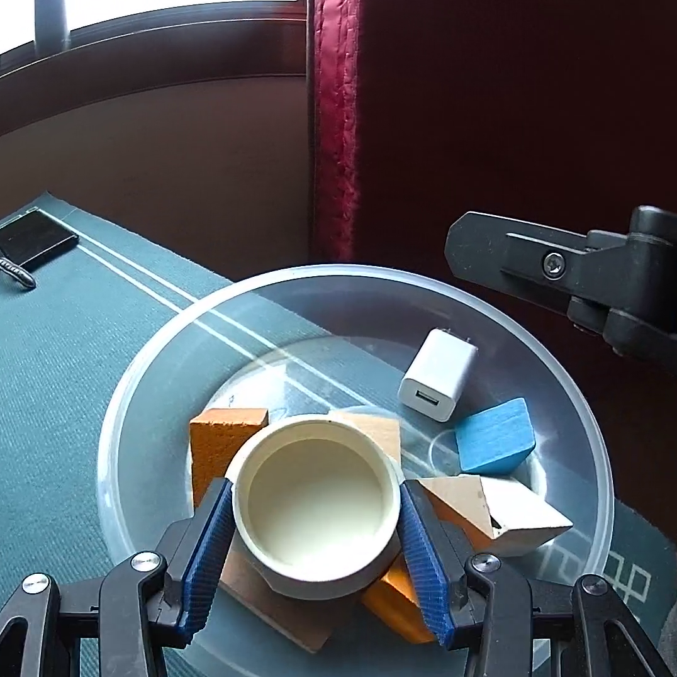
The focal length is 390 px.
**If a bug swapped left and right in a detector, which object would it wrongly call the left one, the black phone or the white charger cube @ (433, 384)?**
The white charger cube.

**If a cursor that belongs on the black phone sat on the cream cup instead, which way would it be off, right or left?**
Right.

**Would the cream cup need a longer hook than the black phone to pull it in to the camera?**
No.

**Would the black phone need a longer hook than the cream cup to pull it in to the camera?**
Yes.

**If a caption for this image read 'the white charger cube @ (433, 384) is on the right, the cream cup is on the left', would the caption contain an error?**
No.

